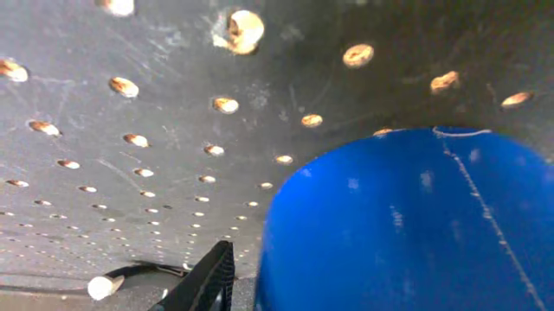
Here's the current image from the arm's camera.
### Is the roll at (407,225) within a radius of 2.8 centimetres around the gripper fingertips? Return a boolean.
False

